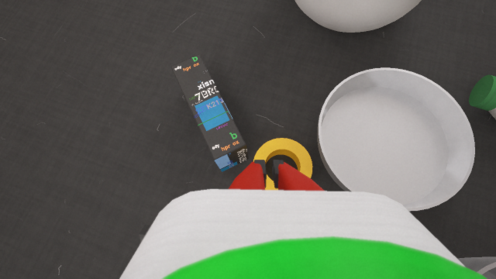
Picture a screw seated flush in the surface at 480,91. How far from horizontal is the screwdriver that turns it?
0°
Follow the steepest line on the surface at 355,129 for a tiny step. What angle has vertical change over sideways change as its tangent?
0°
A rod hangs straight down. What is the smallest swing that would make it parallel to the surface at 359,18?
8°
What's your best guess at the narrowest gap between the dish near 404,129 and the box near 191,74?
6.4 cm
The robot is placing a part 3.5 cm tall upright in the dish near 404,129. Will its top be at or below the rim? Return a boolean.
False
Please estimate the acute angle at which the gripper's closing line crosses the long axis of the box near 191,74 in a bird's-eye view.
63°
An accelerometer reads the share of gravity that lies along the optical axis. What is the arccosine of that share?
18°
